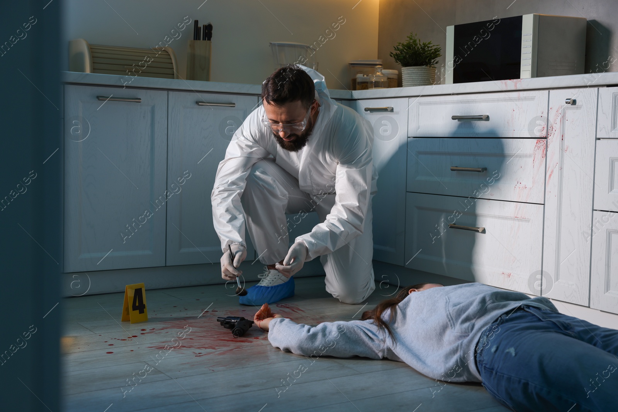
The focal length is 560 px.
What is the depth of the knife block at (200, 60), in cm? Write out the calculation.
Edges: (200, 40), (198, 80)
Actual size across the line of sight ≈ 19.1 cm
Size in pixels = √((200 - 198)² + (80 - 40)²) = 40 px
Depth = focal length · actual size / size in pixels = 560 · 19.1 / 40 = 267.4 cm
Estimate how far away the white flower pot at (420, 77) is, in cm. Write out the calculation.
Edges: (401, 77), (435, 75)
Actual size across the line of sight ≈ 15.7 cm
Size in pixels = √((435 - 401)² + (77 - 75)²) = 34 px
Depth = focal length · actual size / size in pixels = 560 · 15.7 / 34 = 258.6 cm
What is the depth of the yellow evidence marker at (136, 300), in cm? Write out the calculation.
Edges: (134, 284), (134, 323)
Actual size across the line of sight ≈ 13.0 cm
Size in pixels = 323 - 284 = 39 px
Depth = focal length · actual size / size in pixels = 560 · 13.0 / 39 = 186.7 cm
